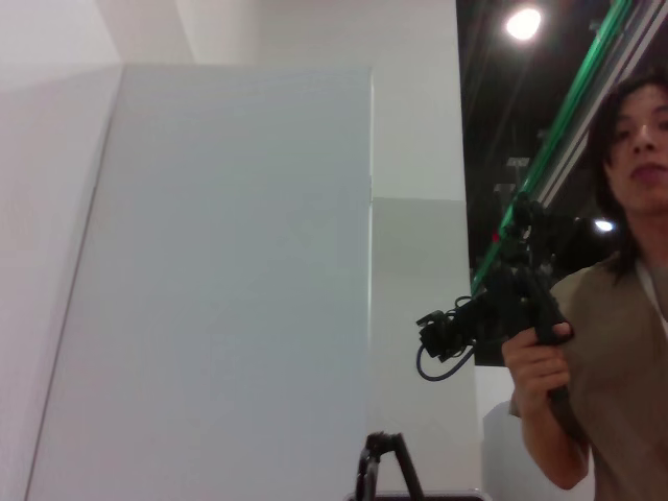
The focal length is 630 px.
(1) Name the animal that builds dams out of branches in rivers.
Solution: The beaver
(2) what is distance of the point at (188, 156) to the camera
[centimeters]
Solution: 86.3 centimetres.
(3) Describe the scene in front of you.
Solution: A large pale panel and light-coloured walls fill most of the view. On the right, a person in a brownish top holds up a black mechanical device with a cable. Behind them is a dark ceiling with bright lights and a green diagonal strip.
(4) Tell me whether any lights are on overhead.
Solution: Yes, a bright light is shining near the top of the view.
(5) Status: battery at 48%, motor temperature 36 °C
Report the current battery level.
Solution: 48%
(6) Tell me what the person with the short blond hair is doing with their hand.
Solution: Their hair is long and dark; they're holding a black device.
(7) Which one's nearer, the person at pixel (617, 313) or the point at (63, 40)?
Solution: The point at (63, 40).
